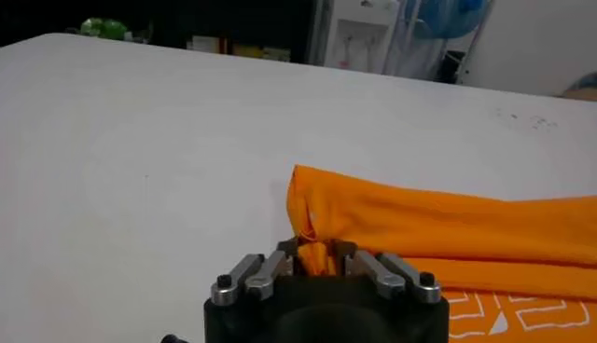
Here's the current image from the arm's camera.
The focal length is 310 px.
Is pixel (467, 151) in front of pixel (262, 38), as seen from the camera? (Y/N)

Y

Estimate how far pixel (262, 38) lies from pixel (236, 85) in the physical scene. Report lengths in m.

Approximately 1.360m.

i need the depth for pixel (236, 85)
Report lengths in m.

Roughly 0.481m from the viewpoint.

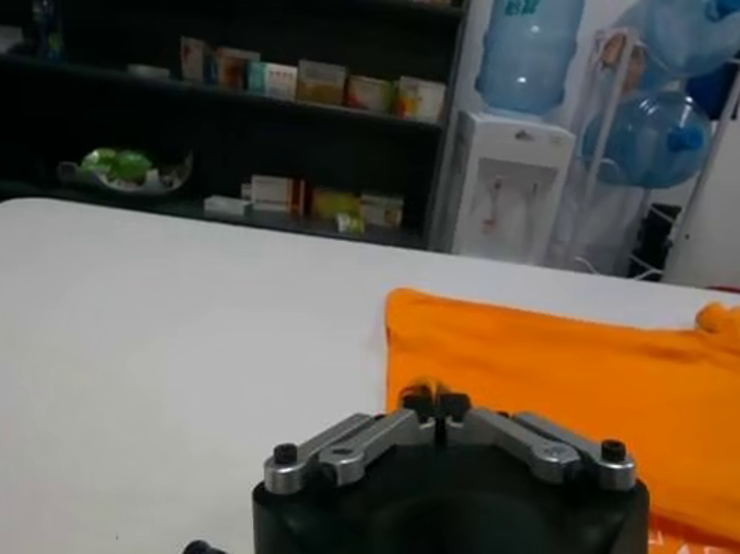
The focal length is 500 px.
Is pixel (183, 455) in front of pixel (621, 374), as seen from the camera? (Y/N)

Y

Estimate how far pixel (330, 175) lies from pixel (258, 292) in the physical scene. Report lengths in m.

Approximately 1.365m.

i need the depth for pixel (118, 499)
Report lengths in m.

Roughly 0.248m from the viewpoint.

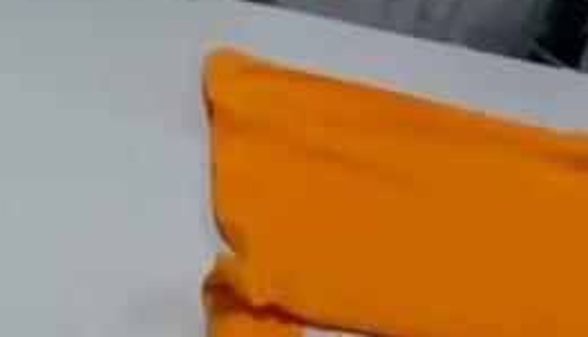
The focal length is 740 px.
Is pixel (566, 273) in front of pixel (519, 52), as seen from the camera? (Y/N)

Y

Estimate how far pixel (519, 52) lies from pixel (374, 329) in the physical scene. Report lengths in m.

Approximately 1.844m.

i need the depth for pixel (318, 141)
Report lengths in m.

Roughly 0.423m from the viewpoint.

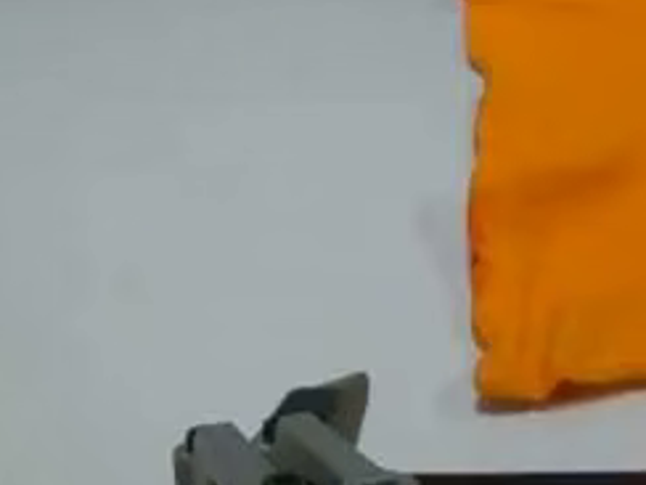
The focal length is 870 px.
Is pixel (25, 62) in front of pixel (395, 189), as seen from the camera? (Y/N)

N

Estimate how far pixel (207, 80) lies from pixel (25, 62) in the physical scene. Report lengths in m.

Approximately 0.106m.

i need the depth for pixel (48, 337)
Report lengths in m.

Roughly 0.323m from the viewpoint.

